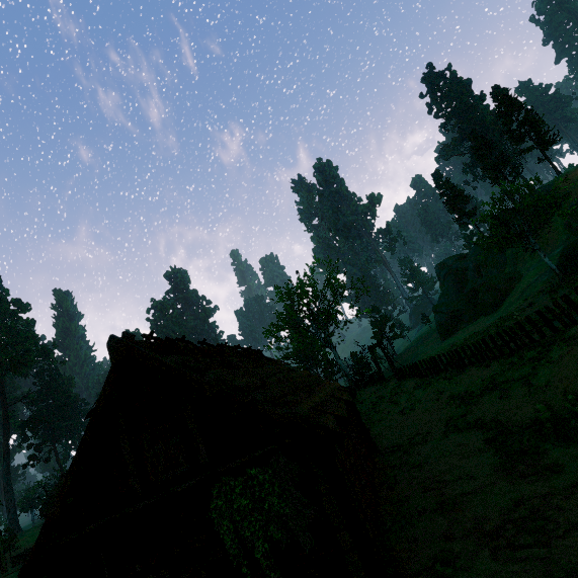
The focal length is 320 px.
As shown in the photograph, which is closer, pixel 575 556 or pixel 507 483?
pixel 575 556

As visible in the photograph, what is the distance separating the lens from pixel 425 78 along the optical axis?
7700 centimetres

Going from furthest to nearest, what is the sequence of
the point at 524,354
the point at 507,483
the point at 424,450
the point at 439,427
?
the point at 439,427 > the point at 524,354 > the point at 424,450 > the point at 507,483

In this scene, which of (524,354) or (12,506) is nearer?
(524,354)

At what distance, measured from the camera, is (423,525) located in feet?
28.1

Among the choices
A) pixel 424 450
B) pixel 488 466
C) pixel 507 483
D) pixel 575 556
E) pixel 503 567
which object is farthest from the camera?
pixel 424 450

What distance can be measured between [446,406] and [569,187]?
3924 cm

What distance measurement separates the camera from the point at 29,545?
45746 mm

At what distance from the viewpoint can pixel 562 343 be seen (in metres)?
13.0

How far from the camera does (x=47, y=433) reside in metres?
68.0

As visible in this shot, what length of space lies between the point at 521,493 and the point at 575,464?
166cm

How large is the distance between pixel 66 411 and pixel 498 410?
83.6 meters

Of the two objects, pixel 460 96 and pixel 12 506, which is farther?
pixel 460 96

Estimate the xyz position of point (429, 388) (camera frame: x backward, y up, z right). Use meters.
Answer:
(-20.71, -6.44, 9.09)

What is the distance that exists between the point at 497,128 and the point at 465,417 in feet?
240

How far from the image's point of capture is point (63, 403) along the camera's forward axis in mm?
67105

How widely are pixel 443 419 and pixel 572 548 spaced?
450 inches

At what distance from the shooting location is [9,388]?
3109 inches

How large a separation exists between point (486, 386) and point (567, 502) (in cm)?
955

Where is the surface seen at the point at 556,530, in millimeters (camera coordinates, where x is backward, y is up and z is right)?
(-6355, -4853, 5352)

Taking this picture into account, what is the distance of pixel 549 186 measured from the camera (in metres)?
43.3

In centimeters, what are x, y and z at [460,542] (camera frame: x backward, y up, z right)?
(-729, -583, 394)

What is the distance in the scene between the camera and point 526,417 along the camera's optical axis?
12250 millimetres
